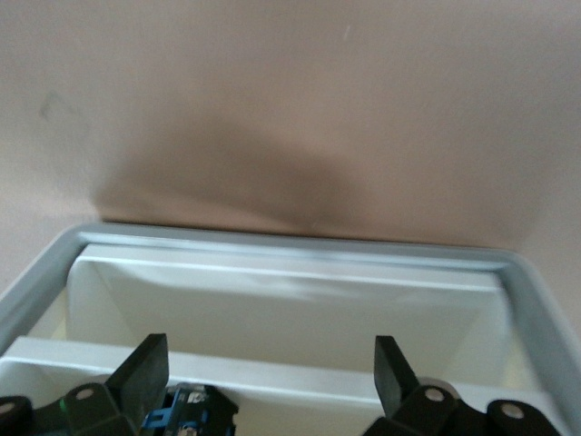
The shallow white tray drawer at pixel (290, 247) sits 8.3in from the camera.
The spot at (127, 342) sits 10.5in from the camera.
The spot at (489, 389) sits 6.0in from the camera.
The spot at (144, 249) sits 8.5in from the camera.
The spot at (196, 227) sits 9.0in from the camera.
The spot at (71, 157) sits 8.0in from the camera.
